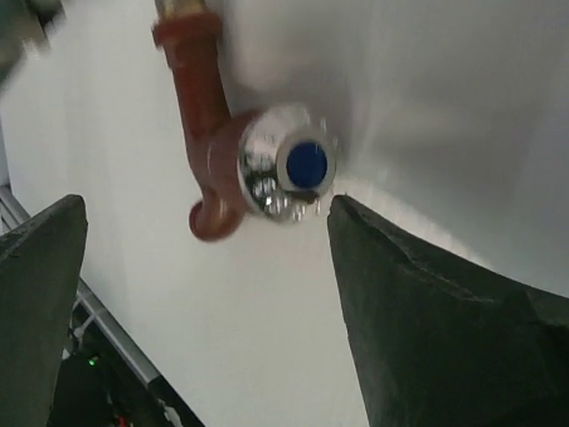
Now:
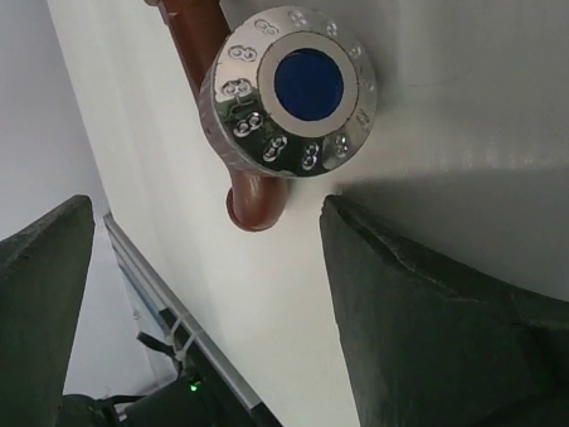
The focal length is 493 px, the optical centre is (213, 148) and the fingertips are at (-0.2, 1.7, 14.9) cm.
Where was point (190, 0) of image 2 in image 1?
[198, 57]
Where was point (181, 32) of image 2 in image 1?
[186, 82]
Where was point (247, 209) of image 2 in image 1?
[209, 225]
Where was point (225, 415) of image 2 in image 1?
[121, 387]
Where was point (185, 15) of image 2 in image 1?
[192, 68]
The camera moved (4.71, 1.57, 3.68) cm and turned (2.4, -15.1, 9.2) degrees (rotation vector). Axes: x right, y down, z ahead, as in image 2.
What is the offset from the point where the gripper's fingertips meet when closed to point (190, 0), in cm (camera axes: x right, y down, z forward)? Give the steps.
Same point in image 1: (198, 57)
Lens distortion: small
Without the rotation = (198, 57) rotated by (-2.4, 15.1, -9.2) degrees = (316, 69)
Shift in x = 316 − 190 = 126 px
Pixels from centre = 316 − 213 = 103 px
Depth = (focal length × move right − pixels from centre × move ahead) / shift = (493 × 4.71 − 103 × 3.68) / 126 = (2322.03 − 379.04) / 126 = 1942.99 / 126 = 15.4 cm
Right of the camera = (x − centre x) × depth / focal length = (190 − 213) × 15.4 / 493 = -0.7 cm
Down from the camera = (y − centre y) × depth / focal length = (0 − 148) × 15.4 / 493 = -4.6 cm
From the fingertips = (right, down, depth) − fingertips = (-0.7, -4.6, 15.4) − (-0.2, 1.7, 14.9) = (-0.5, -6.3, 0.5) cm
Between the fingers? no
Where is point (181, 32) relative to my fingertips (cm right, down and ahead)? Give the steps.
Same point in image 1: (186, 82)
Lens distortion: small
Without the rotation = (186, 82) rotated by (-2.4, 15.1, -9.2) degrees = (308, 97)
Shift in x = 308 − 181 = 127 px
Pixels from centre = 308 − 213 = 95 px
Depth = (focal length × move right − pixels from centre × move ahead) / shift = (493 × 4.71 − 95 × 3.68) / 127 = (2322.03 − 349.6) / 127 = 1972.43 / 127 = 15.5 cm
Right of the camera = (x − centre x) × depth / focal length = (181 − 213) × 15.5 / 493 = -1.0 cm
Down from the camera = (y − centre y) × depth / focal length = (32 − 148) × 15.5 / 493 = -3.6 cm
From the fingertips = (right, down, depth) − fingertips = (-1.0, -3.6, 15.5) − (-0.2, 1.7, 14.9) = (-0.8, -5.3, 0.6) cm
Between the fingers? no
